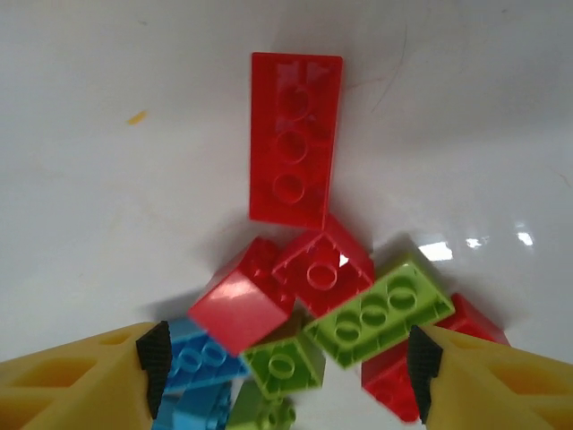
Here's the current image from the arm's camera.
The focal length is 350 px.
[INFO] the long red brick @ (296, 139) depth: 13.1 centimeters
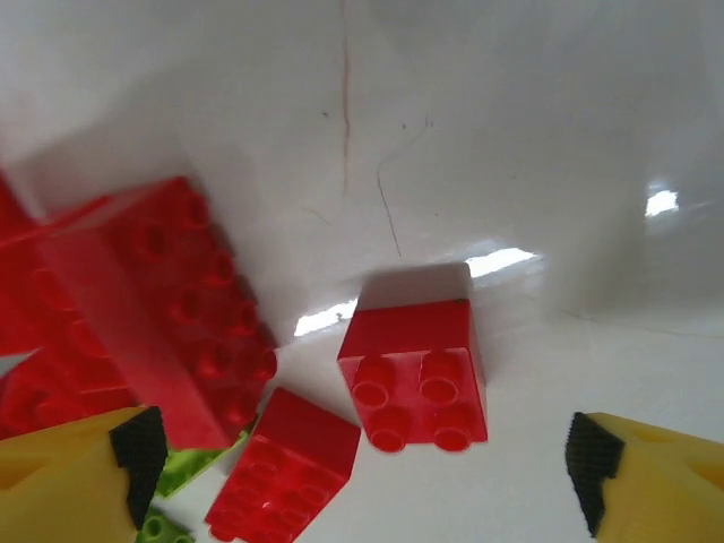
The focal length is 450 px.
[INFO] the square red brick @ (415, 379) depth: 10.4 centimeters
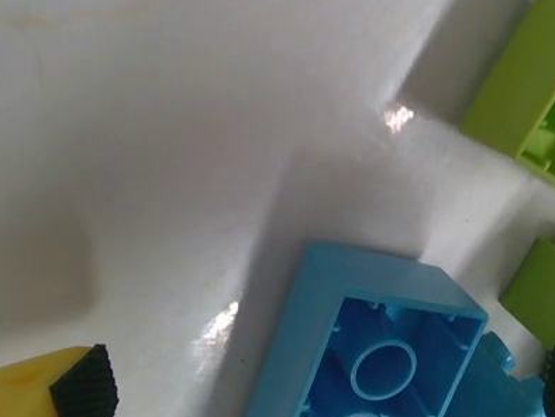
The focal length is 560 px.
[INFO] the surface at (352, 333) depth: 10.3 centimeters
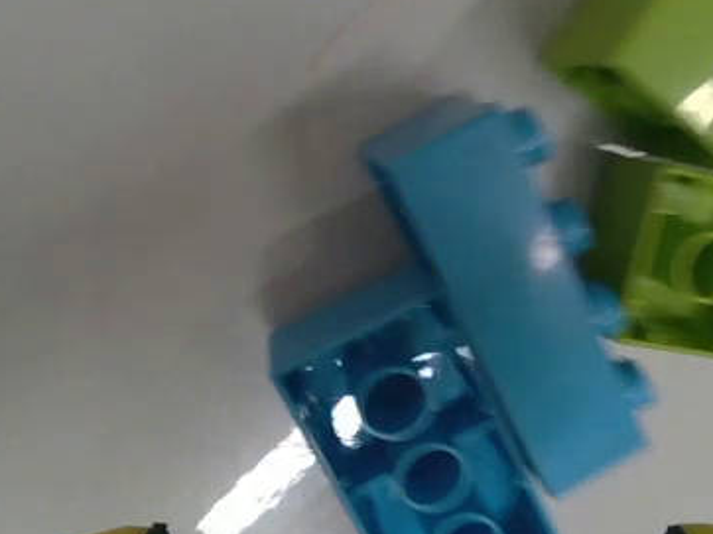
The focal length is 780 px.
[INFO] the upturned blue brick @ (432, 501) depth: 13.5 centimeters
